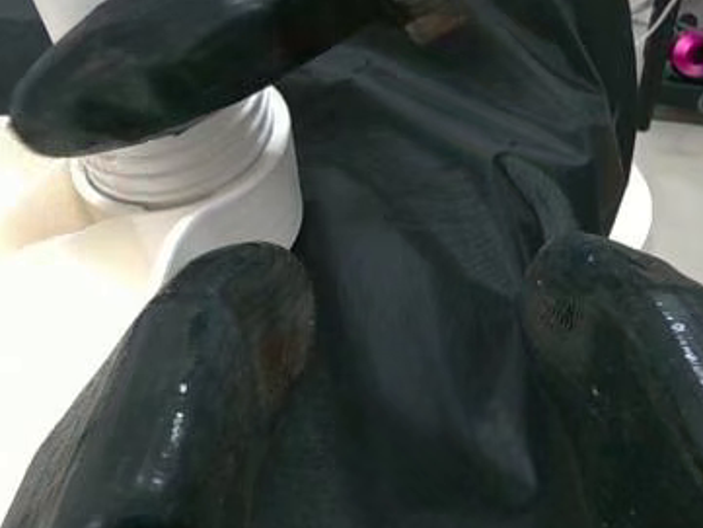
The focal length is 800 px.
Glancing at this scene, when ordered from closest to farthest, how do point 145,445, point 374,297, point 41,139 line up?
point 145,445, point 41,139, point 374,297

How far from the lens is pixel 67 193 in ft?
0.627

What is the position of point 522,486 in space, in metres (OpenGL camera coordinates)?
(0.036, -0.046, -0.167)

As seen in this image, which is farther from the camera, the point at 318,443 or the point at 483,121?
the point at 483,121

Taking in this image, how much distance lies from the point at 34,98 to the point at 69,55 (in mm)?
12

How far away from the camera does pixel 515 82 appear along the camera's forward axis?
246 millimetres

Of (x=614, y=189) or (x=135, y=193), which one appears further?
(x=614, y=189)

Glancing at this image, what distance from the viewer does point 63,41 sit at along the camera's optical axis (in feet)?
0.468

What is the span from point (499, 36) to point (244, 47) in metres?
0.145

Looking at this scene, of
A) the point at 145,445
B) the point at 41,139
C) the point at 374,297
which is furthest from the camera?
the point at 374,297

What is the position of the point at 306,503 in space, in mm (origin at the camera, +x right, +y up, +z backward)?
(-9, -49, -163)

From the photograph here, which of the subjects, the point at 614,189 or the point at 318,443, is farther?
the point at 614,189

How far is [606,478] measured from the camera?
0.254ft

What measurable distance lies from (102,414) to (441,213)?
159 mm

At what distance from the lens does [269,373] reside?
0.276 ft

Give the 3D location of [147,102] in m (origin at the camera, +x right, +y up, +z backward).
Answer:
(-0.036, 0.029, -0.137)

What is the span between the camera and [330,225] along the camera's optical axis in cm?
21.1

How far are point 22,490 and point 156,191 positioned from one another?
0.387ft

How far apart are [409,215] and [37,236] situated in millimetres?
95

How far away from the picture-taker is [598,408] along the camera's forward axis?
7.9 cm

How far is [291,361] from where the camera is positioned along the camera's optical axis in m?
0.096

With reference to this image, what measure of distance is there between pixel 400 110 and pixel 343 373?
92mm

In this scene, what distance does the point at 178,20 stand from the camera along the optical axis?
130mm
